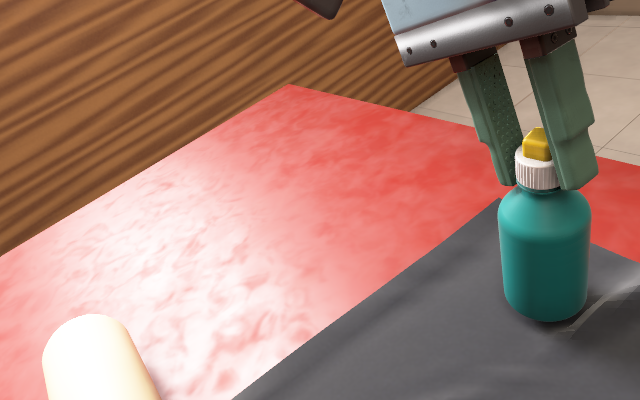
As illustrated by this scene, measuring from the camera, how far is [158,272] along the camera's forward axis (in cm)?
54.7

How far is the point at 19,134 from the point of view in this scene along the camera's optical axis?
1.467 m

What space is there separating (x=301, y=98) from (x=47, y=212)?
1.149 meters

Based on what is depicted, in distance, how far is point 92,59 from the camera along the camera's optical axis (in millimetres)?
1515

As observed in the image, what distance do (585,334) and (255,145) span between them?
51.9 centimetres

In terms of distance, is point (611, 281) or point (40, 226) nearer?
point (611, 281)

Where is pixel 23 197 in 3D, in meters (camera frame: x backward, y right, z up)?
(-1.524, -0.915, 0.008)

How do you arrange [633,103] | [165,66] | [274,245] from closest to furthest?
[274,245] < [165,66] < [633,103]

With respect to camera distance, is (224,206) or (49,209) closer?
(224,206)

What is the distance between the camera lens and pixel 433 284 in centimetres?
39.6

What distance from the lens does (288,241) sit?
0.511 m

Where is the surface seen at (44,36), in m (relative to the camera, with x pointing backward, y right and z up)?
(-1.428, -0.797, 0.473)

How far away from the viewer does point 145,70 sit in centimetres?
161.0

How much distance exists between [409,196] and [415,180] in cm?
2.7

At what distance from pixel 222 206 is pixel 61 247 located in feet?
0.807

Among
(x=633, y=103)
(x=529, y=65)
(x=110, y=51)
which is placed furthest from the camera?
(x=633, y=103)

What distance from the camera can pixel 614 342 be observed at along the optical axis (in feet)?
1.013

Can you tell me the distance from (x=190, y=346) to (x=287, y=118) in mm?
426

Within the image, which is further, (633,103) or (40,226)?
(633,103)

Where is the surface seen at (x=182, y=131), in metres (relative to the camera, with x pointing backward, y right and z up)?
(-1.740, -0.485, 0.241)

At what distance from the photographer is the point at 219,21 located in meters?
1.696

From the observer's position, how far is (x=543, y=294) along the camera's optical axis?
0.307 m

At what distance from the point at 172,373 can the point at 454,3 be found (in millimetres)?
355
